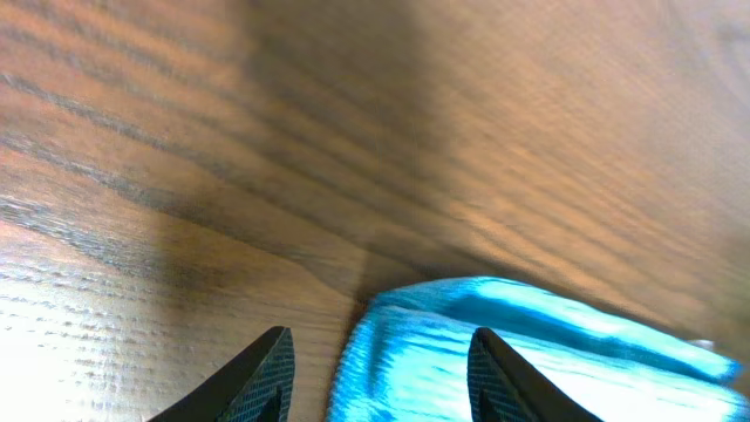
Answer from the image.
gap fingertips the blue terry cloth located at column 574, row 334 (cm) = 14.9
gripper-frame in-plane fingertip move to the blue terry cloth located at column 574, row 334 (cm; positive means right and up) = [10.4, -7.2]
